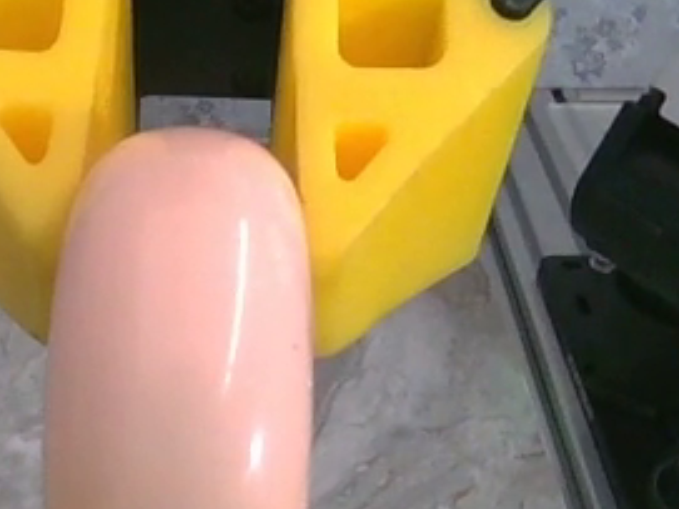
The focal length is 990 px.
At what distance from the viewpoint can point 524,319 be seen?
55.8 centimetres

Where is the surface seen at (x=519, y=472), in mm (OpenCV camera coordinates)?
(81, 100, 473)

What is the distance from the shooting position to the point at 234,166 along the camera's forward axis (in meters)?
0.073

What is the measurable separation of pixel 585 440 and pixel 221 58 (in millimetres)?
387

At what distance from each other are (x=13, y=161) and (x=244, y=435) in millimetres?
30

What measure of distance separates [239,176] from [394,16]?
0.028m

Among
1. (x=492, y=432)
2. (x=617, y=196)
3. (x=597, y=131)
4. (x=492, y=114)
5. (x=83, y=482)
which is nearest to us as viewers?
(x=83, y=482)

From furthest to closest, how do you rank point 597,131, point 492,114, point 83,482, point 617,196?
point 597,131, point 617,196, point 492,114, point 83,482

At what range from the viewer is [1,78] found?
0.261ft

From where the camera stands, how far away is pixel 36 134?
0.264 feet

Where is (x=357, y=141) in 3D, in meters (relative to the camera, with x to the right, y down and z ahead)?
(0.001, -0.010, 0.085)

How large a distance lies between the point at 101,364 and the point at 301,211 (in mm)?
21

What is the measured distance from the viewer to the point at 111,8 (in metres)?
0.087

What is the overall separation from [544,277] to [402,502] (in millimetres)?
173

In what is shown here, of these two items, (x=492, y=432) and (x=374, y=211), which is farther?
(x=492, y=432)

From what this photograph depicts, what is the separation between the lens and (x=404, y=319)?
549 mm

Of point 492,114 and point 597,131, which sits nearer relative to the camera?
point 492,114

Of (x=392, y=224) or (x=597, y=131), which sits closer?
(x=392, y=224)

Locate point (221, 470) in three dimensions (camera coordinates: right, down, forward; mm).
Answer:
(-8, 14, 65)

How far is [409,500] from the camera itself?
0.452 meters

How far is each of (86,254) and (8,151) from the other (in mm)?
15

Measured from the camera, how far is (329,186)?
80 millimetres

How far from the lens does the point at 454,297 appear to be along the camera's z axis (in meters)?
0.568
